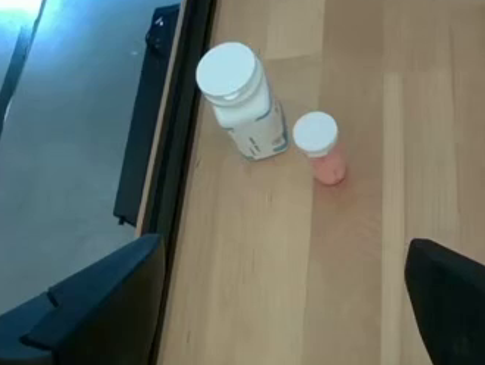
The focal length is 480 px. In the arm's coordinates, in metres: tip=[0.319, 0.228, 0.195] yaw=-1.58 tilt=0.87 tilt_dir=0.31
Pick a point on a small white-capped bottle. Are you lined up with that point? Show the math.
Small white-capped bottle: at (231, 75)
Spot straight below the gripper: (378, 353)
Error right in the image ≈ -0.060 m
Error up in the image ≈ 0.152 m
Image right, in the arm's axes = (cos(yaw), sin(yaw)) = (cos(-1.58), sin(-1.58)) = (-0.009, -1.000)
Image up, in the arm's axes = (-sin(yaw), cos(yaw)) = (1.000, -0.009)
Move = error right × image right + error up × image up = -0.060 × (-0.009, -1.000) + 0.152 × (1.000, -0.009) = (0.153, 0.059) m
Target = tip + move = (0.319, 0.228) + (0.153, 0.059) = (0.472, 0.287) m
Distance to move = √(0.153² + 0.059²) = 0.164 m
Lined up (within 0.02 m)? 0.164 ≥ 0.02, so no
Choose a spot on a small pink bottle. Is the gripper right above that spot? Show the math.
Small pink bottle: at (316, 127)
Spot straight below the gripper: (378, 353)
Error right in the image ≈ -0.015 m
Error up in the image ≈ 0.121 m
Image right, in the arm's axes = (cos(yaw), sin(yaw)) = (cos(-1.58), sin(-1.58)) = (-0.009, -1.000)
Image up, in the arm's axes = (-sin(yaw), cos(yaw)) = (1.000, -0.009)
Move = error right × image right + error up × image up = -0.015 × (-0.009, -1.000) + 0.121 × (1.000, -0.009) = (0.121, 0.014) m
Target = tip + move = (0.319, 0.228) + (0.121, 0.014) = (0.440, 0.242) m
Distance to move = √(0.121² + 0.014²) = 0.122 m
Lined up (within 0.02 m)? 0.122 ≥ 0.02, so no
